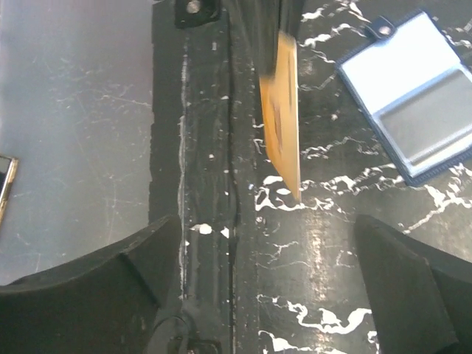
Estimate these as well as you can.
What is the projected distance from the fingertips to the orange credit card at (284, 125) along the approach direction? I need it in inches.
1.9
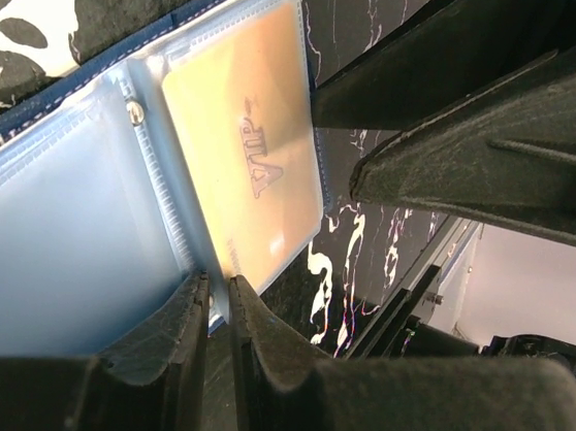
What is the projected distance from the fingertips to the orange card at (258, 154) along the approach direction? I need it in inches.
1.0
